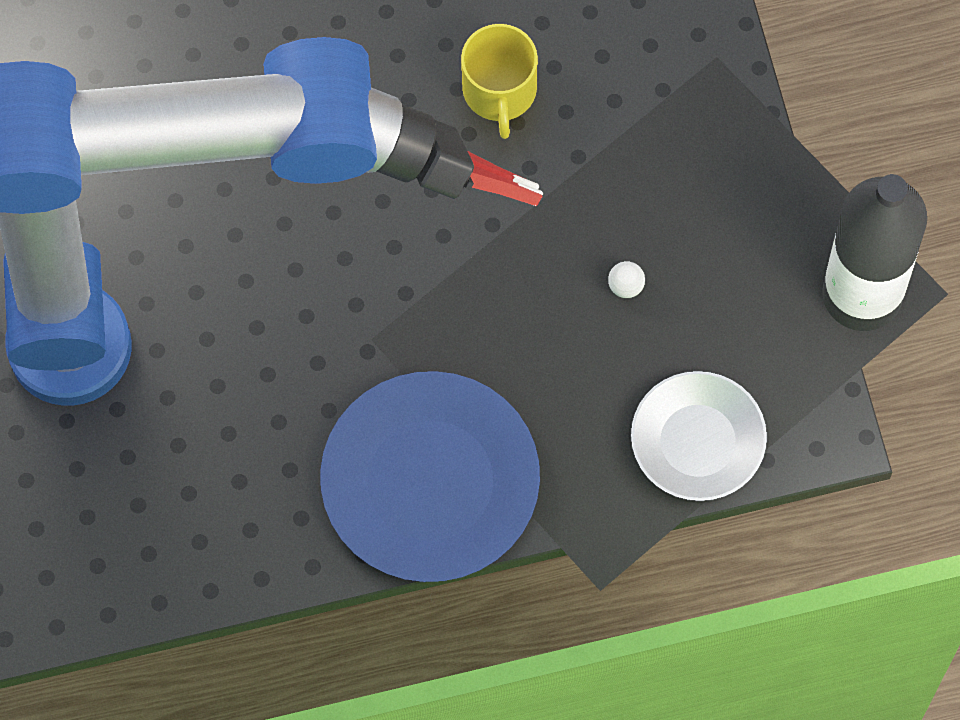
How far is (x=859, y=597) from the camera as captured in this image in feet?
10.769

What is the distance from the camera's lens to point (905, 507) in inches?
181.48

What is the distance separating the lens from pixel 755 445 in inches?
144.75

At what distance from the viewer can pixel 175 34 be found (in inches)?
151.80

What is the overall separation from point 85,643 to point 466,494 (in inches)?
17.08

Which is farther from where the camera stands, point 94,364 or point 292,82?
point 94,364

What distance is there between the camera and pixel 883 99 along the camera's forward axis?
15.749 ft

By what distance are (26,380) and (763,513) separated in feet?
4.190

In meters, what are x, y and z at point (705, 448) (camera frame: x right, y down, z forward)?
(0.242, 0.095, 3.689)

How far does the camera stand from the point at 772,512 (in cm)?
460.9

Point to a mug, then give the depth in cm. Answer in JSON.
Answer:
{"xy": [499, 73], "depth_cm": 383.2}

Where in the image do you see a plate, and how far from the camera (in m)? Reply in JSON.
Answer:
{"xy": [698, 435], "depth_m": 3.694}

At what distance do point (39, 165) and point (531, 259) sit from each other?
79.4 cm

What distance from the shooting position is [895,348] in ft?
15.361

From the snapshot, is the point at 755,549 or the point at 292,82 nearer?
the point at 292,82

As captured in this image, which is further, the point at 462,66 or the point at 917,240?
the point at 462,66

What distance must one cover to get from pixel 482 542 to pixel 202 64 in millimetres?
641

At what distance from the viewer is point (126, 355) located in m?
3.704

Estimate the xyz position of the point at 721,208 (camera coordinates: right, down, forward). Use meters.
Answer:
(0.266, -0.167, 3.782)
